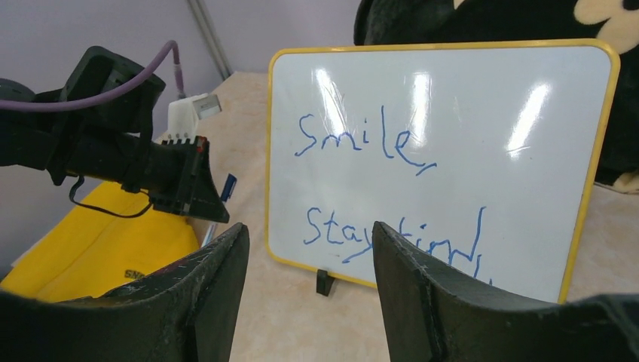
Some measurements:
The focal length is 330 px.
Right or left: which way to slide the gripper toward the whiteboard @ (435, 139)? right
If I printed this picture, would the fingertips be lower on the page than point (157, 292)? no
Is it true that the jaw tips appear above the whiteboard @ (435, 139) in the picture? no
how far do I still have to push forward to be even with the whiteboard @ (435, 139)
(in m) ~0.175 m
